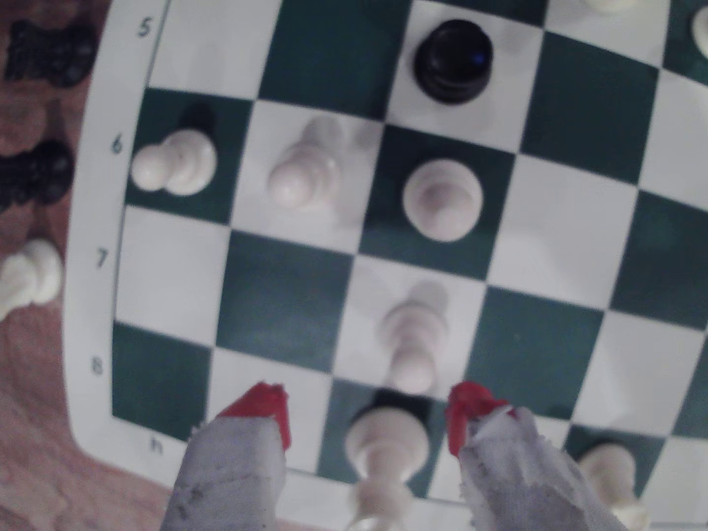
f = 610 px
Point (614,69) and point (88,176) differ in depth, and the closer of them is point (614,69).
The additional distance from the camera to point (154,471), beyond point (247,50), is 3.0 centimeters.
Relative to the camera, point (340,127) sits at a depth of 16.4 centimeters.
A straight line from point (192,210) to point (154,471) would be 9.4 centimeters long.
As far as I can tell, point (547,260) is 16.4 centimeters from the camera.
Relative to the camera, point (192,210) sits at a depth of 17.4 centimeters.
The distance separating point (614,69) and point (247,50) is roughly 10.5 centimeters.
